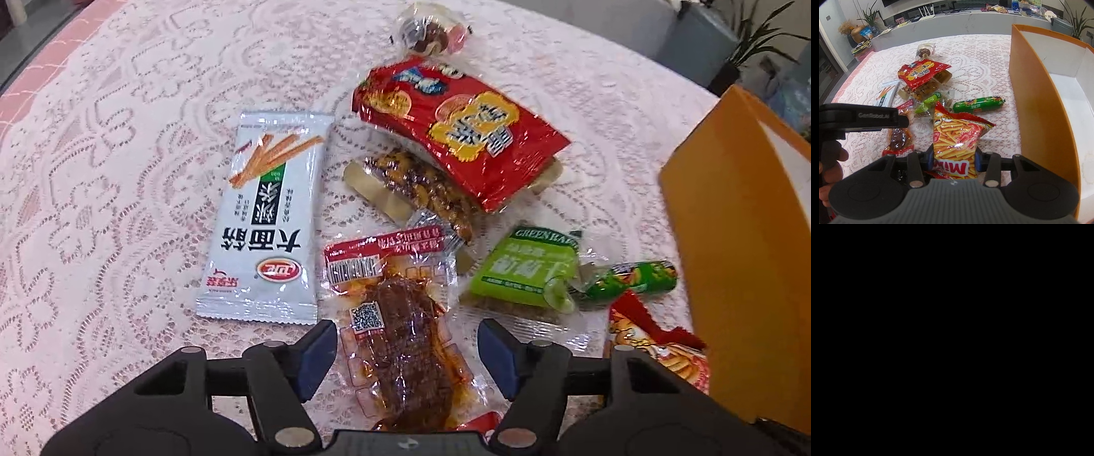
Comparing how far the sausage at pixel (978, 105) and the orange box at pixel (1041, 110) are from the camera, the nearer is the orange box.
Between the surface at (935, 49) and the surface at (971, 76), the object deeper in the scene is the surface at (935, 49).
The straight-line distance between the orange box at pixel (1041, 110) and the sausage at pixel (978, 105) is 0.108m.
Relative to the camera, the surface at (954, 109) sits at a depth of 0.212m.
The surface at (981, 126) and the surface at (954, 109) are 0.091m apart.
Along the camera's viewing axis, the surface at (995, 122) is 0.206m out.
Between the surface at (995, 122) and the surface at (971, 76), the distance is 0.128m.
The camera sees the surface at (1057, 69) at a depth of 0.224m.
